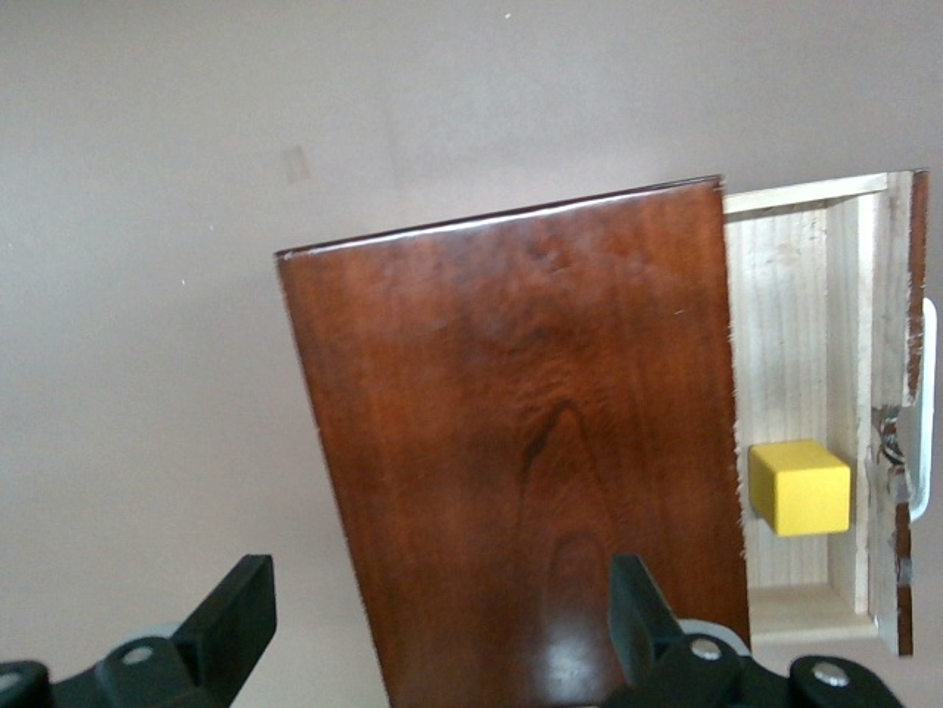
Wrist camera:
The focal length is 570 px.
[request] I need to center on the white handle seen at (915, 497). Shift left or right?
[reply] right
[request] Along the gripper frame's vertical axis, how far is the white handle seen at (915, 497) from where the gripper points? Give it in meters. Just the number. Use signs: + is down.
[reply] 0.050
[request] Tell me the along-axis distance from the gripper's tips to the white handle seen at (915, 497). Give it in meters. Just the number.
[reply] 0.217
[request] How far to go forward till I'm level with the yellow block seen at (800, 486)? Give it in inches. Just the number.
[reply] 9.7
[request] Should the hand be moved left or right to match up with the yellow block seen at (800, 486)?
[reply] right
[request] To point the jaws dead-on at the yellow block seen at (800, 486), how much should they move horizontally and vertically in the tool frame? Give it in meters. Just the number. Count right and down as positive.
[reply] [0.246, 0.051]
